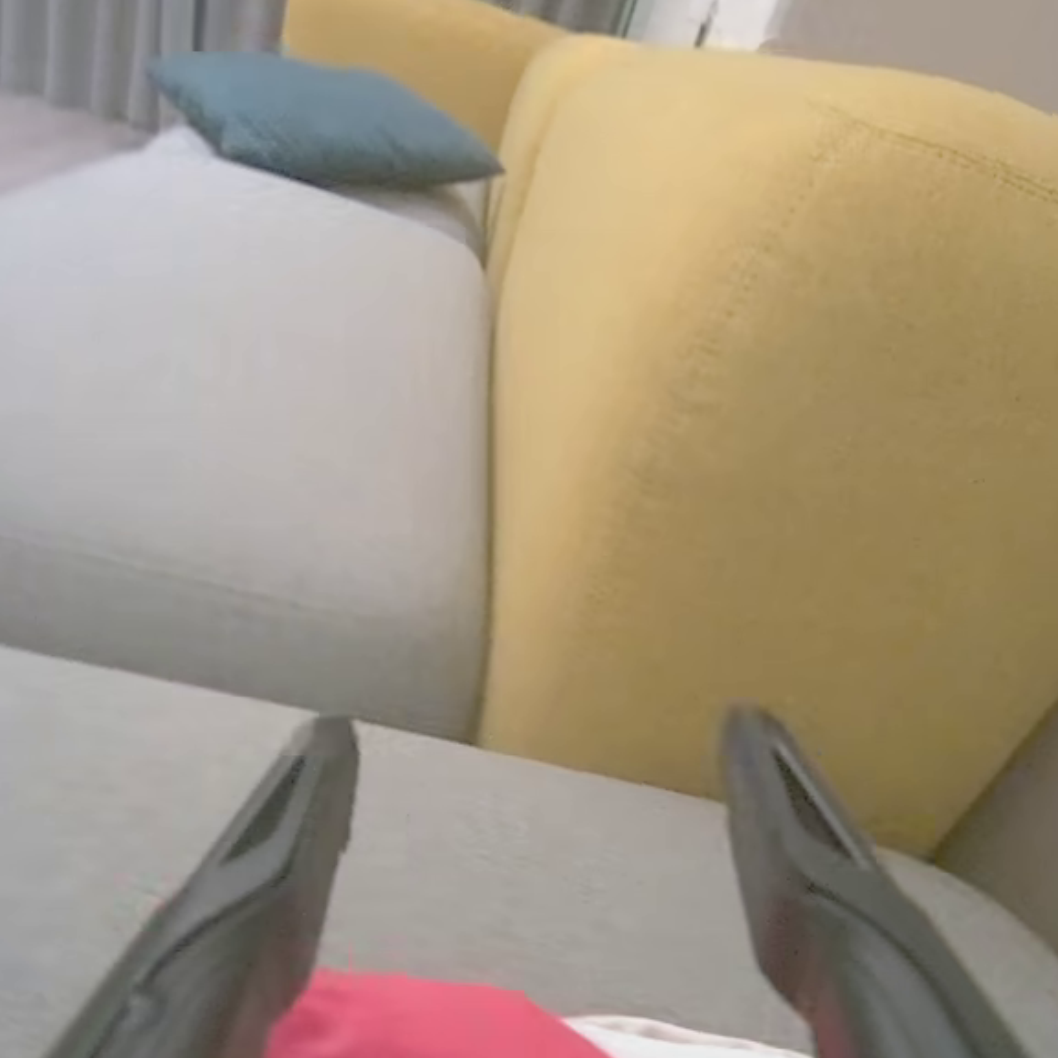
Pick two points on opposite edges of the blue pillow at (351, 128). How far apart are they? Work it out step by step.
Physical size ≈ 55.1 cm
Opposite edges: (166, 95), (496, 155)
Apparent size = √((496 − 166)² + (155 − 95)²) = 335 px
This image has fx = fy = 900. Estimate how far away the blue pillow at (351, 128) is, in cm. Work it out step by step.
Depth = focal length × physical size ÷ apparent size = 900 × 55.1 ÷ 335 = 148.0 cm
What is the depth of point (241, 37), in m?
3.025
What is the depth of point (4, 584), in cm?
49.7
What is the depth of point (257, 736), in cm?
38.4
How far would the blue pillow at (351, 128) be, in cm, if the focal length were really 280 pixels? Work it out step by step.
Depth = focal length × physical size ÷ apparent size = 280 × 55.1 ÷ 335 = 46.1 cm
